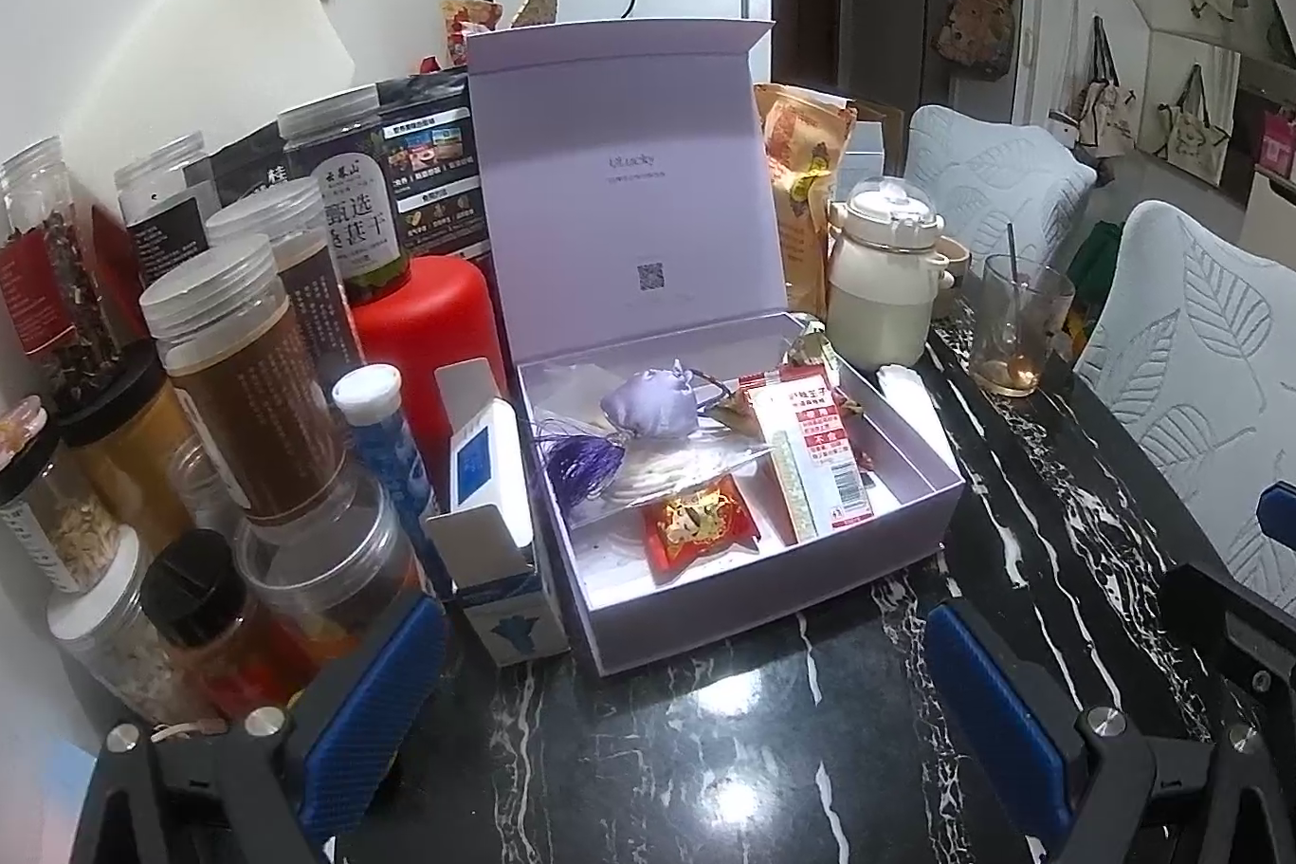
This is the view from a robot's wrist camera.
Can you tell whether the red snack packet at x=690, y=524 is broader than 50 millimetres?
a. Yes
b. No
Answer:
b
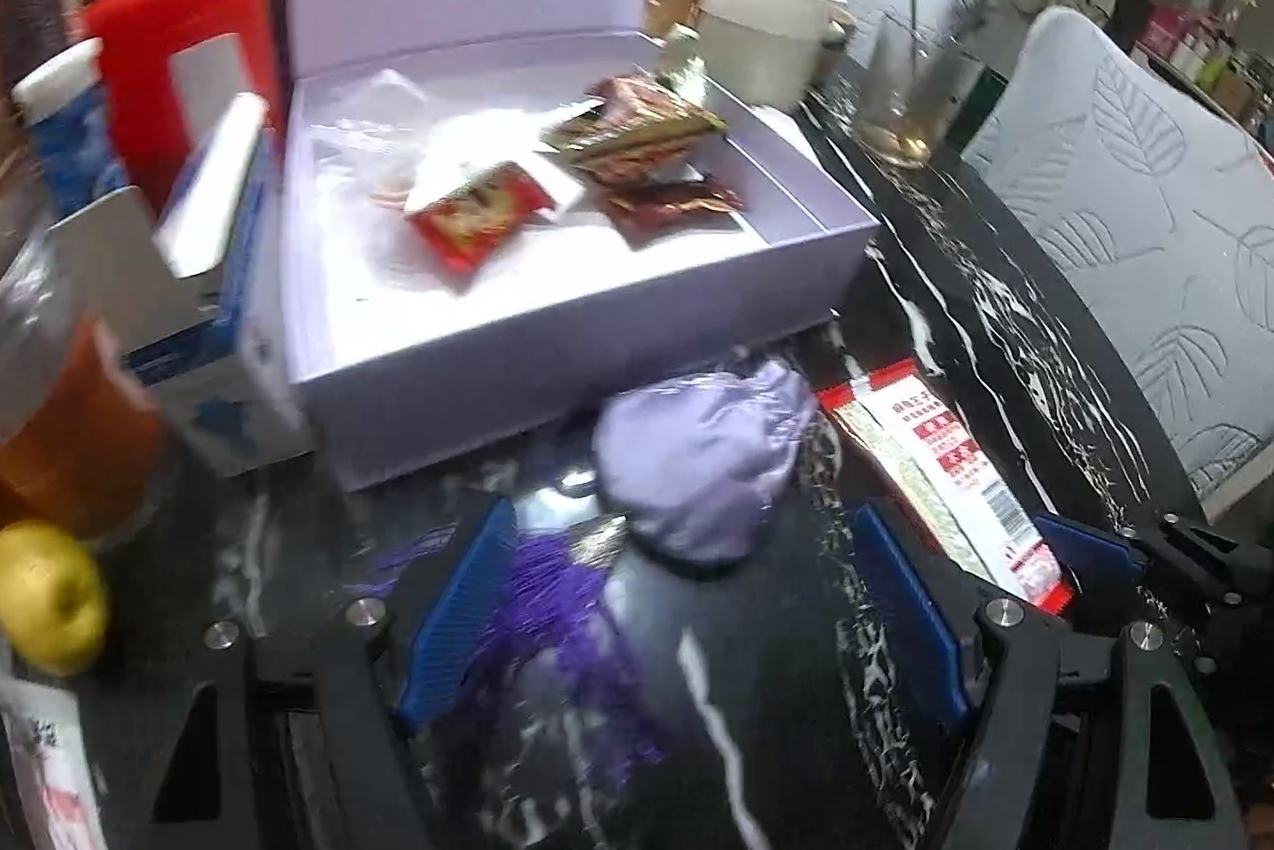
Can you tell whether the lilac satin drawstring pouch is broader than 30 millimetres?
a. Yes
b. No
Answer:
a
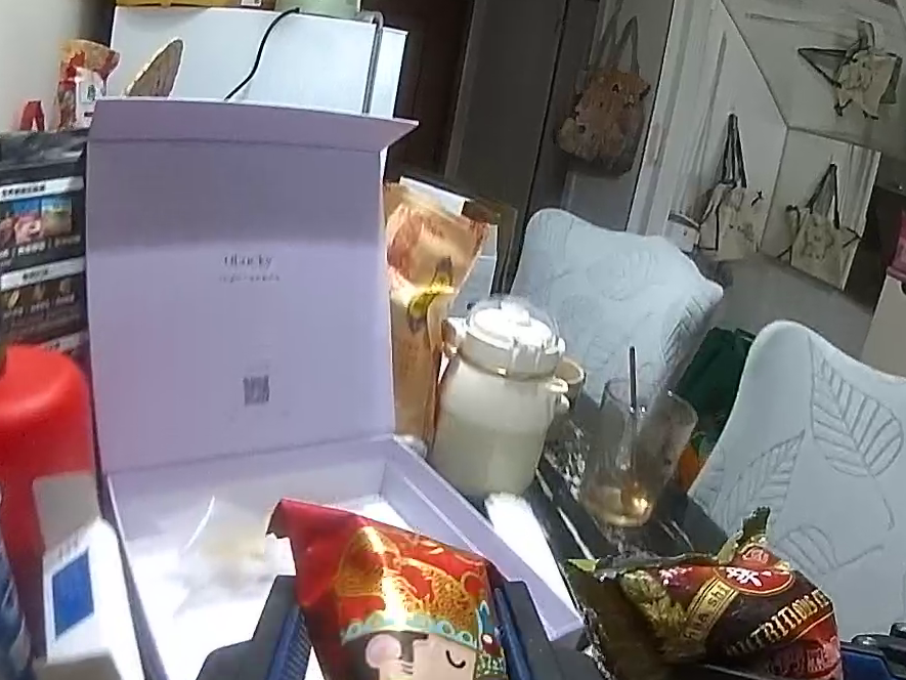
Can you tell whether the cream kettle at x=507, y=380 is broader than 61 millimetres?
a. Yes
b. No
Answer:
a
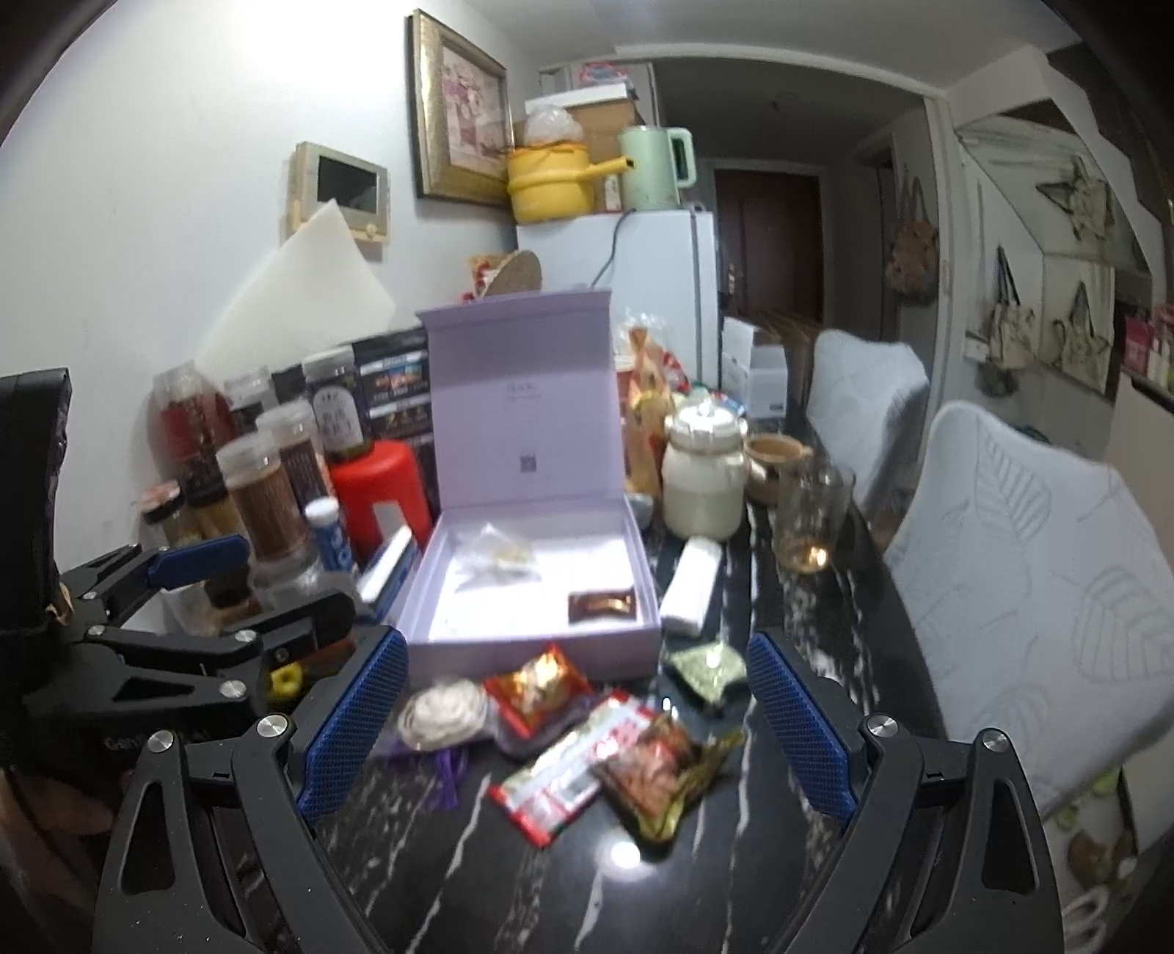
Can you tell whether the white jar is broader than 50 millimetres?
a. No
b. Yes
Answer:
b
